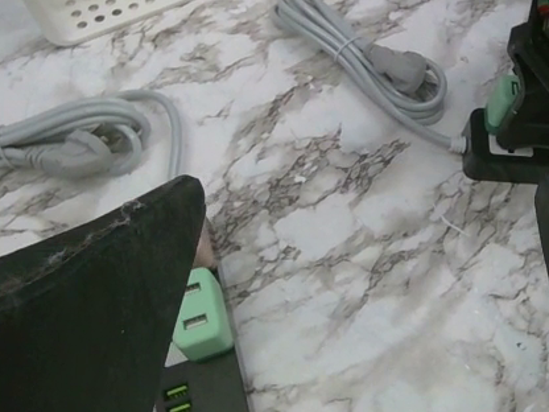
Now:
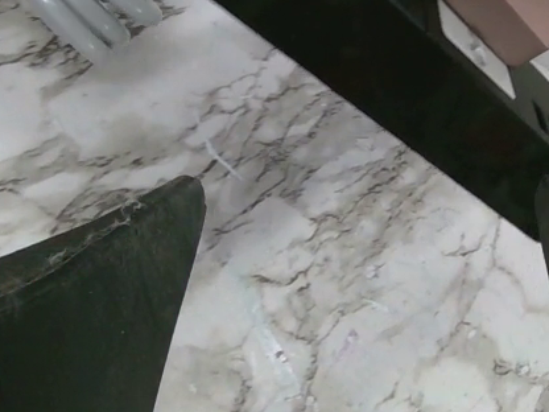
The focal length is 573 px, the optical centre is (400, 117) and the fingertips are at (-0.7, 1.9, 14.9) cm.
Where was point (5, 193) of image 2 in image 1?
[344, 261]
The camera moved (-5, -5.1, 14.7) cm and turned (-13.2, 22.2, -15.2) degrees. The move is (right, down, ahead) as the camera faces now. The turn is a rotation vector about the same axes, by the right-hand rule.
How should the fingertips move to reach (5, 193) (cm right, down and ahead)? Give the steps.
Match in image 1: (344, 261)
Lens distortion: small
Corrected for the turn = (344, 261) rotated by (13.2, -22.2, 15.2) degrees = (82, 82)
Shift in y = 82 - 193 = -111 px
Pixels from centre = 82 - 117 = -35 px
Depth = (focal length × move down - pixels from centre × move ahead) / shift = (573 × (-5.1) - (-35) × 14.7) / (-111) = (-2922.3 - (-514.5)) / (-111) = -2407.8 / (-111) = 21.7 cm
Right of the camera = (x - centre x) × depth / focal length = (5 - 400) × 21.7 / 573 = -15.0 cm
Down from the camera = (y - centre y) × depth / focal length = (193 - 117) × 21.7 / 573 = 2.9 cm
From the fingertips = (right, down, depth) - fingertips = (-15.0, 2.9, 21.7) - (-0.7, 1.9, 14.9) = (-14.3, 1.0, 6.8) cm
Is that point where the fingertips would close? no
